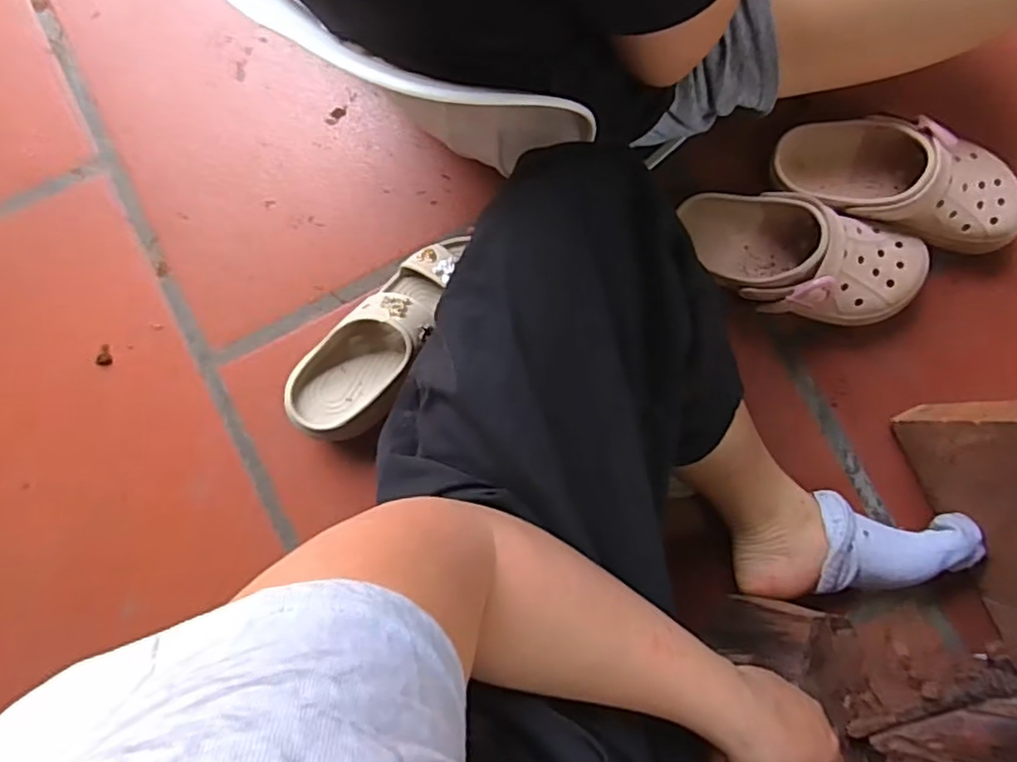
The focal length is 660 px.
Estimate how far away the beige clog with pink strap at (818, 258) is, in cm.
63.1
